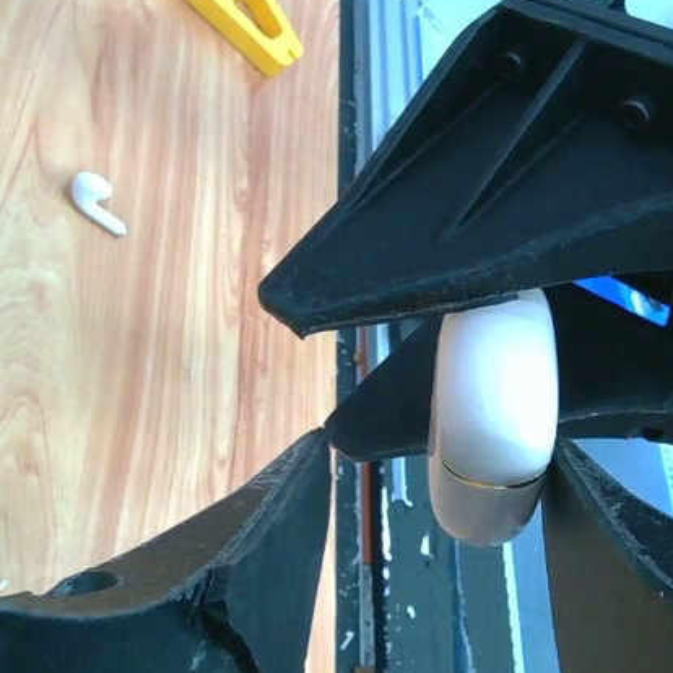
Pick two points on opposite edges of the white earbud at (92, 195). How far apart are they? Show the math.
True span ≈ 2.6 cm
Endpoints: (84, 173), (104, 228)
Span in pixels = sqrt((104 - 84)^2 + (228 - 173)^2) = 59 px
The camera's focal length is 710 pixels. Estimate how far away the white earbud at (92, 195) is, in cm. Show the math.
Distance from the camera = focal length * true span / span in pixels = 710 * 2.6 / 59 = 31.3 cm
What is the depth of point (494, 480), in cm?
12.3
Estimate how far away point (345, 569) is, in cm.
38.7
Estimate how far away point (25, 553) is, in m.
0.26
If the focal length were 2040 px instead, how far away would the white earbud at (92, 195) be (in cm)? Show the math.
Distance from the camera = focal length * true span / span in pixels = 2040 * 2.6 / 59 = 89.9 cm
